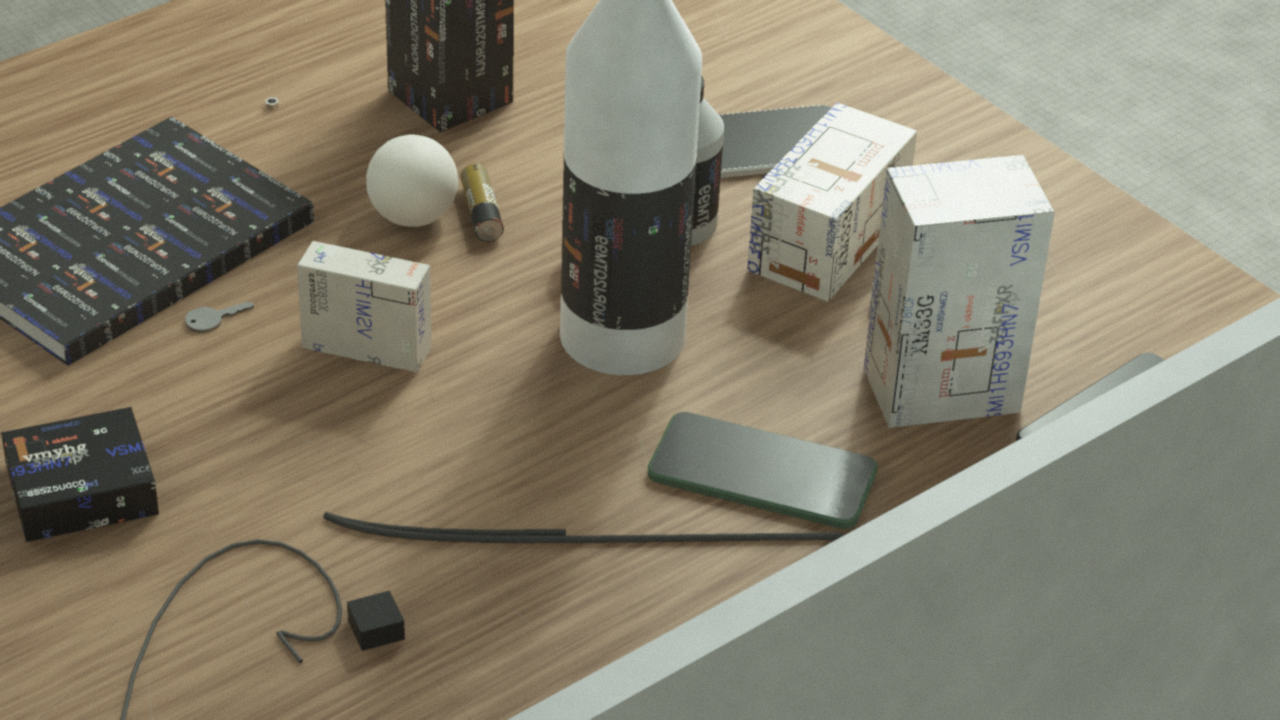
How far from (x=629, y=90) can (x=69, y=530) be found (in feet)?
1.482

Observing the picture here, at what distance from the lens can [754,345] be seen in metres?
1.849

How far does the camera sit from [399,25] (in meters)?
2.017

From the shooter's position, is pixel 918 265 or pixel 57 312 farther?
pixel 57 312

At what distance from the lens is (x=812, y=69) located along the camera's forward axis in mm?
2118

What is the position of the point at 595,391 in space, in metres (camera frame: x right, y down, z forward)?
(-0.030, 0.022, 1.805)

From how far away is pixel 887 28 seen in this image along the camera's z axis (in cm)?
383.2

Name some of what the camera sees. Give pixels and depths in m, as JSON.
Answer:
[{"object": "ball", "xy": [412, 180], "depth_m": 1.894}]

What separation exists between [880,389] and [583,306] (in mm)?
210

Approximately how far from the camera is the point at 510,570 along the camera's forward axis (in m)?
1.669

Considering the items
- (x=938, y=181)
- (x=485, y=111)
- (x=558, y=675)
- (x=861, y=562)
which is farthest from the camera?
(x=485, y=111)

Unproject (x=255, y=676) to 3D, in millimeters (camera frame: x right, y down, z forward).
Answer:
(-232, 191, 1592)

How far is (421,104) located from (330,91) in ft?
0.269

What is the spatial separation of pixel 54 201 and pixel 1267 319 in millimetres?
956

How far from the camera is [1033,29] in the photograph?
3844mm

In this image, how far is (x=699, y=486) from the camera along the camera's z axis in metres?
1.725

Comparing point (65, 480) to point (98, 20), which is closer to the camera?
point (65, 480)

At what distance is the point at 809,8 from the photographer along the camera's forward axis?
2188 millimetres
